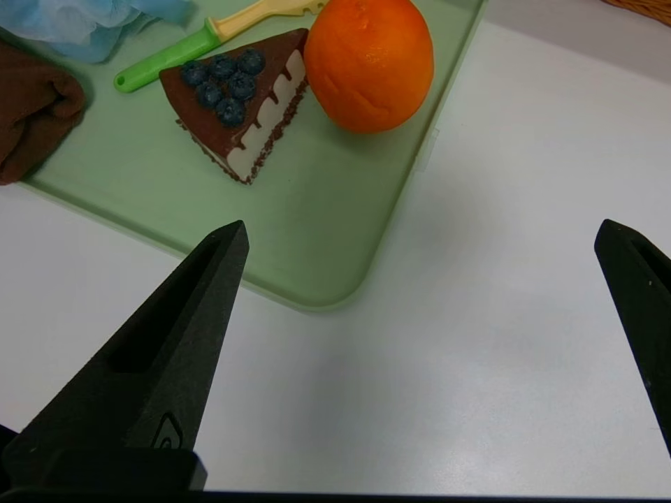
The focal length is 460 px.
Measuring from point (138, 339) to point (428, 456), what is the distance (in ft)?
0.75

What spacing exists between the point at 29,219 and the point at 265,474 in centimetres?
22.9

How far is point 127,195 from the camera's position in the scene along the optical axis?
0.31m

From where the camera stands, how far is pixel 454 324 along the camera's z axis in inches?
10.73

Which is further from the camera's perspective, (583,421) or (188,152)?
(188,152)

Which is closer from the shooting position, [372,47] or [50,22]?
[372,47]

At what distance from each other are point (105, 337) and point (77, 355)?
2.1 cm

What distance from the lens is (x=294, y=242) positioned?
0.29 meters

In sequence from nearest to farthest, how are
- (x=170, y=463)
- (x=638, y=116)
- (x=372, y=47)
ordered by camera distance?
(x=170, y=463), (x=372, y=47), (x=638, y=116)

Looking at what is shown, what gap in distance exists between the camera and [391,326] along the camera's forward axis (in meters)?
0.28

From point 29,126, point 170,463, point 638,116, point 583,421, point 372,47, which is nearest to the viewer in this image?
point 170,463

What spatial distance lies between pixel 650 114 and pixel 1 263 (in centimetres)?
43.7

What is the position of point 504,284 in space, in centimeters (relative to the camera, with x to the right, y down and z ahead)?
(10.5, 2.1, 27.2)

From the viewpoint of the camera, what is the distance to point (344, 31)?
0.23 metres

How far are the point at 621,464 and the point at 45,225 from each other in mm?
393

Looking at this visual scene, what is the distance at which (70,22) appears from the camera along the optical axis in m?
0.28

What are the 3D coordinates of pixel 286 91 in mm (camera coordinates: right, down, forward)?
(-29, -98, 283)

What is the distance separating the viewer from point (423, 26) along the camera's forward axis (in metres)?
0.24

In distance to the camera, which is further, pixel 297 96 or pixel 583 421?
pixel 297 96

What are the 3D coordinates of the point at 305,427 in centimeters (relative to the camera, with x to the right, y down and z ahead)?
(-1.7, 10.7, 27.7)

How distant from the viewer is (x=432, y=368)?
27.1 centimetres

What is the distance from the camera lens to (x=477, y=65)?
0.970ft

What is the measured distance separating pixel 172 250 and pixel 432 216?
167mm
